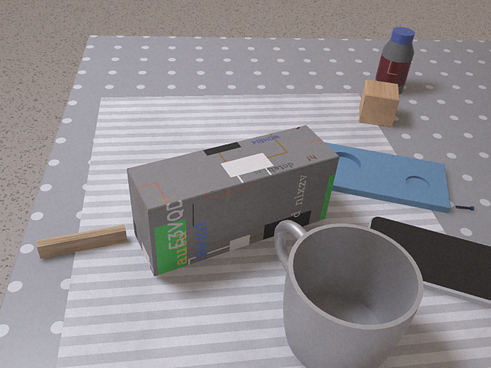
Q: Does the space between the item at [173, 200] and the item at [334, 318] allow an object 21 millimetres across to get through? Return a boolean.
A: true
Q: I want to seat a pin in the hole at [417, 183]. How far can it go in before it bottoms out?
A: 3 millimetres
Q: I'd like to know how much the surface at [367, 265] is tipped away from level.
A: 87 degrees
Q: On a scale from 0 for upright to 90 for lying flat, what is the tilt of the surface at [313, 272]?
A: 6 degrees
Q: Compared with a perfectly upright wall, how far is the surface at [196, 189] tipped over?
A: 90 degrees
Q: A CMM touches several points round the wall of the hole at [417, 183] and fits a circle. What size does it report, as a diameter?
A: 26 millimetres
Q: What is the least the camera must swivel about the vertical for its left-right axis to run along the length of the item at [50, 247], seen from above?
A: 19 degrees
